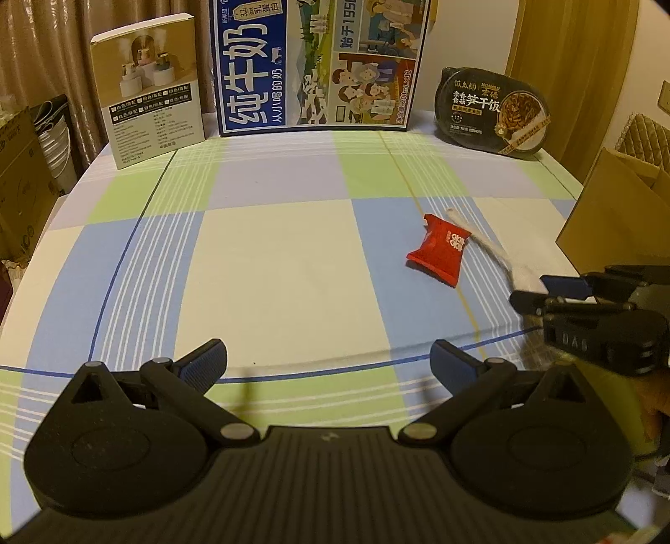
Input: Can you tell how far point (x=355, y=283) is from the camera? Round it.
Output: The depth is 23 centimetres.
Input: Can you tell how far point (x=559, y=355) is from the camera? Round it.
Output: 19 centimetres from the camera.
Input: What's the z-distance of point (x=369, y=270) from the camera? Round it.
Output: Roughly 24 centimetres.
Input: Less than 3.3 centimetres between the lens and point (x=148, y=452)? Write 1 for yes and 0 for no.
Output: 0
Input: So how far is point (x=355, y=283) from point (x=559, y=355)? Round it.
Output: Around 18 centimetres.
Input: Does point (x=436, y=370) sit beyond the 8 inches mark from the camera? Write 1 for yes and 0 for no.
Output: 0
